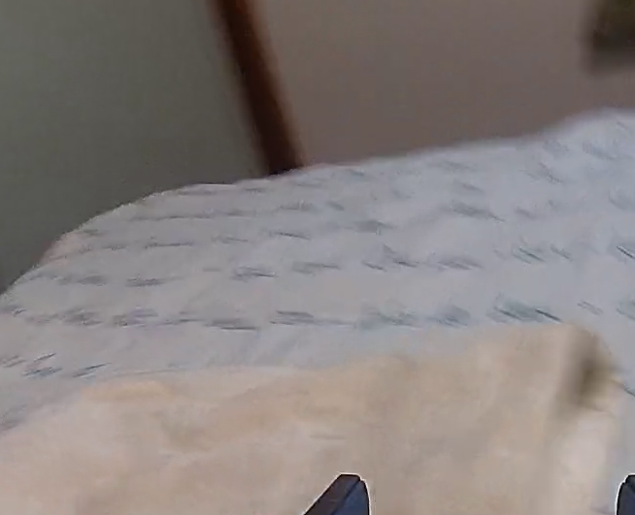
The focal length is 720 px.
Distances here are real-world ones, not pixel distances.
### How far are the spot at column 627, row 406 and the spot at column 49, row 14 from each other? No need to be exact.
Close to 126 cm.

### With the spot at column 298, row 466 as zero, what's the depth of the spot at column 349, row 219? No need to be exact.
That's about 33 cm.

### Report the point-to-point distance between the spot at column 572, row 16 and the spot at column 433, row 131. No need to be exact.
roughly 39 cm

